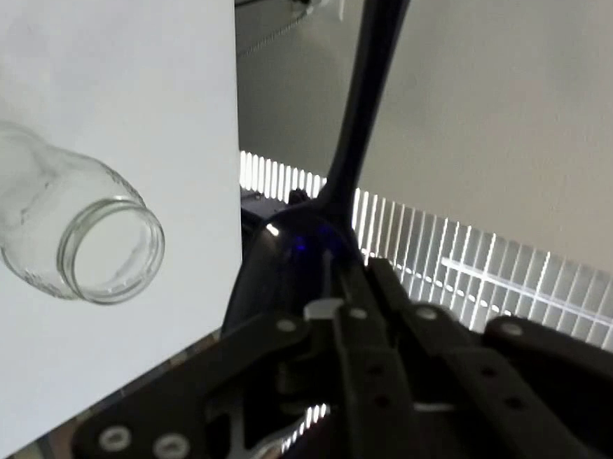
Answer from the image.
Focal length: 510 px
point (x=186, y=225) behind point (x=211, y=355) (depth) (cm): 43.3
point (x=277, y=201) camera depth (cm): 111.2
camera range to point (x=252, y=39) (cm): 102.8
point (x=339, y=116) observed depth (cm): 94.7
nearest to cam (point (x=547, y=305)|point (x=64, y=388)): point (x=64, y=388)
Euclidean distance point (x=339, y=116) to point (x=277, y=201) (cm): 25.3
